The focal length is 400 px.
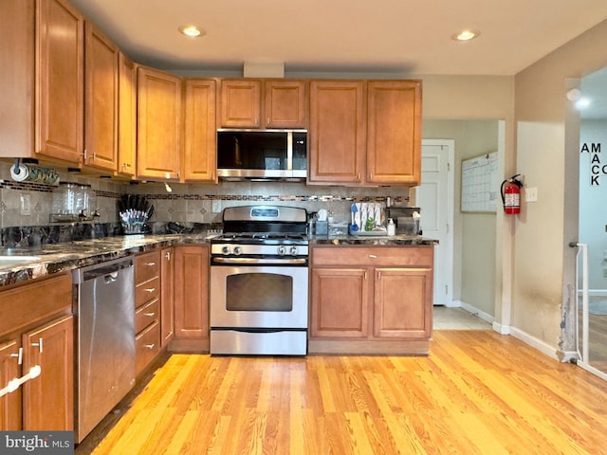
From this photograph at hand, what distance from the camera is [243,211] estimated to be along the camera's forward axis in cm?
350

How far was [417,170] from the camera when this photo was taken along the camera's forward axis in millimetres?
3293

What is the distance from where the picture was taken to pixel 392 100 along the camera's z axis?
3.28m

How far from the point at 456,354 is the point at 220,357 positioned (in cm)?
181

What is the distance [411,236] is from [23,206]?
108 inches

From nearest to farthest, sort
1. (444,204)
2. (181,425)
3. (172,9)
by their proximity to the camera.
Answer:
(181,425) < (172,9) < (444,204)

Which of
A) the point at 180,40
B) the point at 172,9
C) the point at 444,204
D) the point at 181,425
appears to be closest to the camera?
the point at 181,425

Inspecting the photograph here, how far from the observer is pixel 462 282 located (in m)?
4.67

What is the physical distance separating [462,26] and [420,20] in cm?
31

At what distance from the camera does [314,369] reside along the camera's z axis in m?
2.78

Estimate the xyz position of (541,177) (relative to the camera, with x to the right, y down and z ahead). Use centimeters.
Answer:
(191, -40, 323)

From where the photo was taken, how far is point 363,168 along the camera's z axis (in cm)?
330

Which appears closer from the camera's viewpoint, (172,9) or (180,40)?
(172,9)

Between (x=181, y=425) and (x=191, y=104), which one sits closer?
(x=181, y=425)

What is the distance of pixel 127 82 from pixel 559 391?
3497mm

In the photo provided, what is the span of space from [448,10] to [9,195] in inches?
108

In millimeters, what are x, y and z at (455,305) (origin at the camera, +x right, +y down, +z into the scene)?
(1781, 915, 4699)

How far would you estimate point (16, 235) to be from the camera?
2.13 metres

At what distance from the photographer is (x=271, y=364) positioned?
286 centimetres

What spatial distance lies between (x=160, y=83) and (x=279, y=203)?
4.45ft

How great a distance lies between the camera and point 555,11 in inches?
98.6

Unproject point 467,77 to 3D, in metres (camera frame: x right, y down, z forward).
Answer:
(1.50, -1.38, 3.68)
